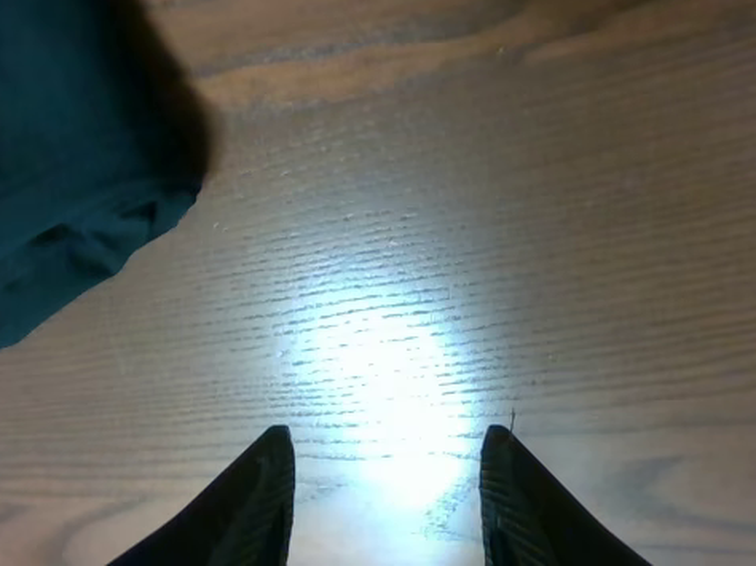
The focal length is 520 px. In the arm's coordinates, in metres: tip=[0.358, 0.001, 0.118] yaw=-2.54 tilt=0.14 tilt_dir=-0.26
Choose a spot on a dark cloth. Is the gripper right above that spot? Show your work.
Dark cloth: at (45, 158)
Going straight down, the gripper lands at: (419, 262)
Offset right in the image ≈ -0.132 m
Offset up in the image ≈ 0.045 m
Image right, in the arm's axes = (cos(yaw), sin(yaw)) = (cos(-2.54), sin(-2.54)) = (-0.824, -0.566)
Image up, in the arm's axes = (-sin(yaw), cos(yaw)) = (0.566, -0.824)
Move = offset right · image right + offset up · image up = -0.132 · (-0.824, -0.566) + 0.045 · (0.566, -0.824) = (0.134, 0.038) m
Target = tip + move = (0.358, 0.001) + (0.134, 0.038) = (0.492, 0.039) m
Length of the move = √(0.134² + 0.038²) = 0.139 m
Lined up (within 0.02 m)? 0.139 ≥ 0.02, so no
